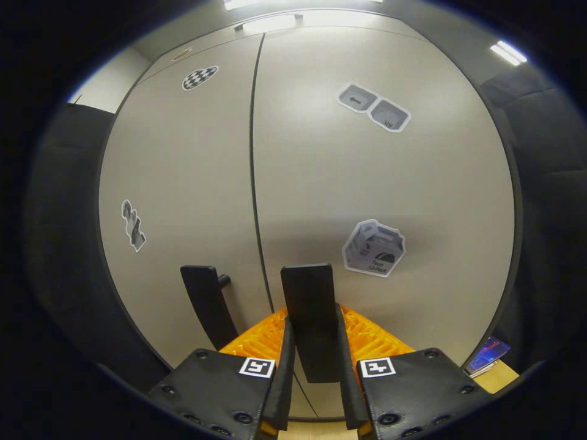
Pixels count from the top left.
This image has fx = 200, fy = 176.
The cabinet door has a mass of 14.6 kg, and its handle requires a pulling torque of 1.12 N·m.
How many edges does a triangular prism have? Nine edges
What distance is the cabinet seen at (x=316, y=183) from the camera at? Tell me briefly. Depth: 13.8 cm.
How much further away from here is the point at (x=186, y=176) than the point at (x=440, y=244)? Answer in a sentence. That's about 3.2 cm.
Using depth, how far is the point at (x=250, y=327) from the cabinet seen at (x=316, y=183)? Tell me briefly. Best guess: 15.7 cm.
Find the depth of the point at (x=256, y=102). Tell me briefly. Close to 14.1 cm.
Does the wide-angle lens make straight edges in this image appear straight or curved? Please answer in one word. Curved
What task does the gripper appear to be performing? The gripper appears to be reaching for a dark handle in order to open a door.
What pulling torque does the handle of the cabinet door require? 1.12 N·m
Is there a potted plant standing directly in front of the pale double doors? No, there is no potted plant in front of the doors.
